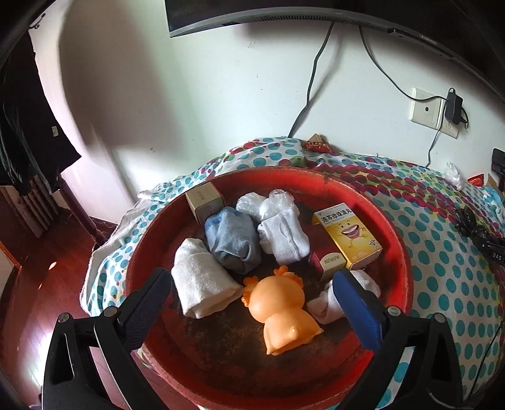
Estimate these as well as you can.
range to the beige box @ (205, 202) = 249 millimeters
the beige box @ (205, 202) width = 44 millimeters
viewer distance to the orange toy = 145 millimeters
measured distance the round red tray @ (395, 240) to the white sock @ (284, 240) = 139 millimeters
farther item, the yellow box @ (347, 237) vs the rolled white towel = the yellow box
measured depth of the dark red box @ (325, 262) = 187 millimeters
